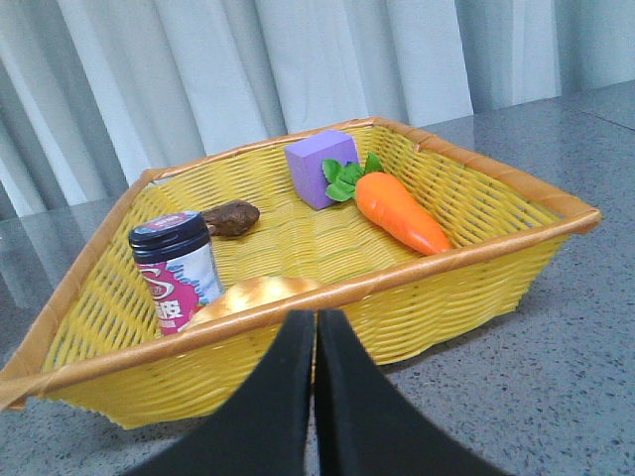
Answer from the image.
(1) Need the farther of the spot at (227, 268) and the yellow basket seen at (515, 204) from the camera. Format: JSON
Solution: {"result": "spot at (227, 268)"}
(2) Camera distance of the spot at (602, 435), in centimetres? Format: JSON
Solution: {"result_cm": 20.9}
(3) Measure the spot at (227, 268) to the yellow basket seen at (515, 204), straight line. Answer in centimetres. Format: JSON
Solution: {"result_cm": 24.2}
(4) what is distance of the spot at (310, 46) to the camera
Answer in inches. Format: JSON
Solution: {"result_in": 25.9}
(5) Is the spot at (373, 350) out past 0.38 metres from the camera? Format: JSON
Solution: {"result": false}
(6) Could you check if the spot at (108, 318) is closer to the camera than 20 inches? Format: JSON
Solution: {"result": true}
